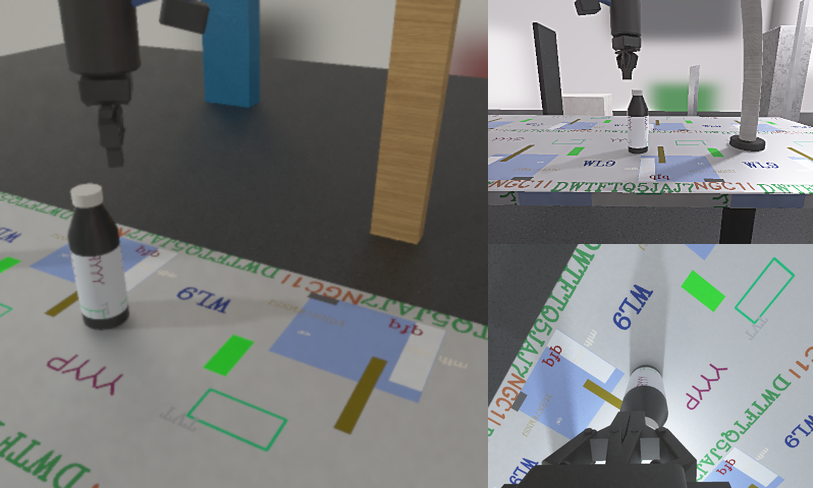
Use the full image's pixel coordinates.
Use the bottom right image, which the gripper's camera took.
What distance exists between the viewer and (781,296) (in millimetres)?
289

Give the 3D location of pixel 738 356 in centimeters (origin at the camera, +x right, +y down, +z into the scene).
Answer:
(13.6, -1.5, 31.1)

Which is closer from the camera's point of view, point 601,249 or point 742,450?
point 601,249

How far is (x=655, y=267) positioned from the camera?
0.279m

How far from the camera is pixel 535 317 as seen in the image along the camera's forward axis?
0.916m

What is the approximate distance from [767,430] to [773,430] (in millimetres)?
10

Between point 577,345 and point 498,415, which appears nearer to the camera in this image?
point 577,345

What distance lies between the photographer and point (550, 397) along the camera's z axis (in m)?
0.328

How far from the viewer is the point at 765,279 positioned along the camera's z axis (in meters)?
0.283

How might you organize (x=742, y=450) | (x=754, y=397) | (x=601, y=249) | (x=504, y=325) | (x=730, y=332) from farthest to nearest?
(x=504, y=325)
(x=742, y=450)
(x=754, y=397)
(x=730, y=332)
(x=601, y=249)

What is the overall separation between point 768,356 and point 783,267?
12.6cm

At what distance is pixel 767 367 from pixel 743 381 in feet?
0.139

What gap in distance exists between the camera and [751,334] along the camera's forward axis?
0.993ft

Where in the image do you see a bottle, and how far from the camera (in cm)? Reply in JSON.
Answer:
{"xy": [647, 395], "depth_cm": 20.4}

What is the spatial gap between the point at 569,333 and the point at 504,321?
838 mm

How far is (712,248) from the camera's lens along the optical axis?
10.75 inches

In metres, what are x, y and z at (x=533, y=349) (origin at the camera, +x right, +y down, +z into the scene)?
(-0.179, -0.025, 0.308)

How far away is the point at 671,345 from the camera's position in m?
0.307
